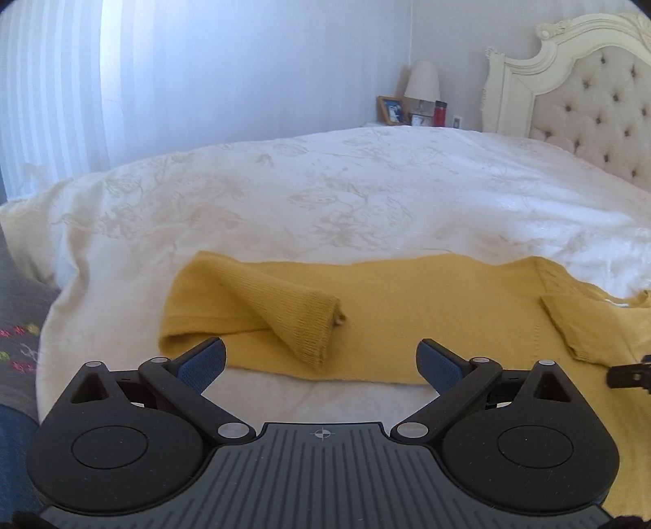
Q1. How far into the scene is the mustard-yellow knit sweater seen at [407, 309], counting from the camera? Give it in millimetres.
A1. 223 millimetres

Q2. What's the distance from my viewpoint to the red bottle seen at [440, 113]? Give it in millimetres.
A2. 1239 millimetres

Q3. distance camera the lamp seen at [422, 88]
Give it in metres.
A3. 1.367 metres

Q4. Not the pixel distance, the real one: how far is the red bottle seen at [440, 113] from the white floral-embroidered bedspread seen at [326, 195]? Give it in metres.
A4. 1.229 metres

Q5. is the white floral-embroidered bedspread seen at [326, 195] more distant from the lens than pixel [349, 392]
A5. yes

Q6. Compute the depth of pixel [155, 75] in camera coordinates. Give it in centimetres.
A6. 81.2 centimetres

